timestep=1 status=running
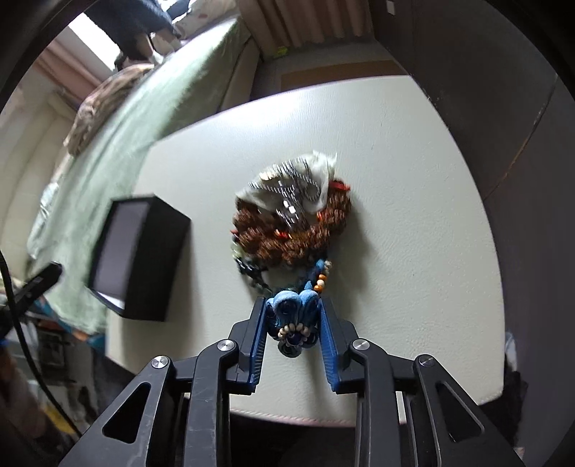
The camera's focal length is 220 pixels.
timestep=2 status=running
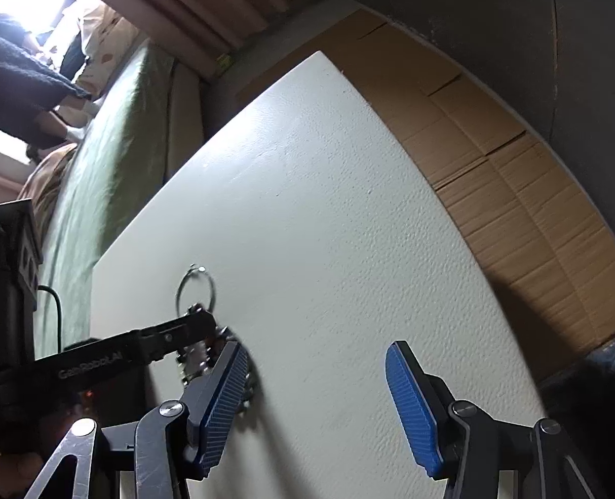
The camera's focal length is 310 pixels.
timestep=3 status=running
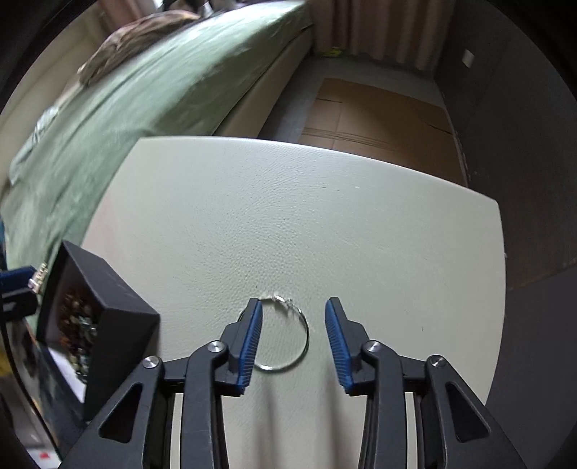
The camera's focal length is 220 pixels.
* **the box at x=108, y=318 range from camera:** 3.8 inches
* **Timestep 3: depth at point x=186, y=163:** 7.8 inches
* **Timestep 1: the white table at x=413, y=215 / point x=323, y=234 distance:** 3.0 inches
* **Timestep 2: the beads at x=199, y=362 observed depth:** 8.0 inches
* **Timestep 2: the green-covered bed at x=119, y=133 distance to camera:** 26.2 inches
